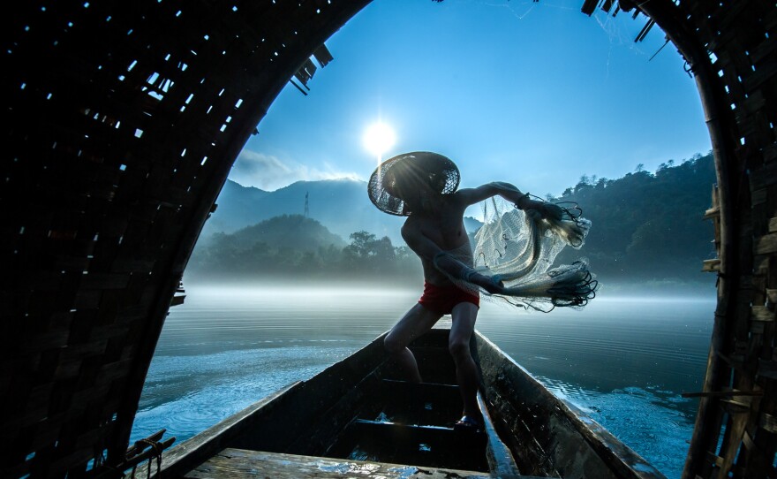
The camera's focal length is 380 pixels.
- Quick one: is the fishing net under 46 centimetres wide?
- no
